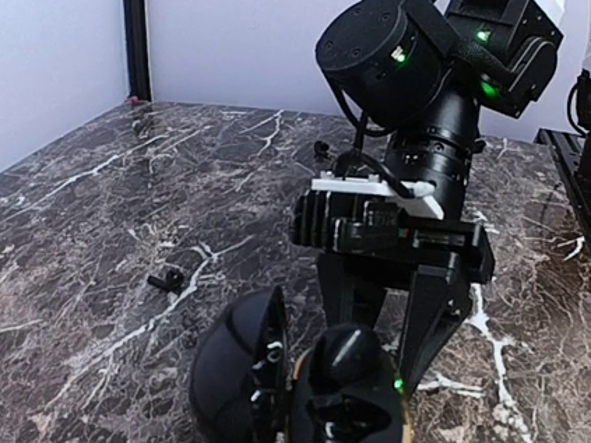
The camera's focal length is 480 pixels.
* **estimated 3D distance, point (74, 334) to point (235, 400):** 29.1 cm
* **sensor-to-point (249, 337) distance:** 8.4 cm
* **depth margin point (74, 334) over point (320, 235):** 11.8 cm
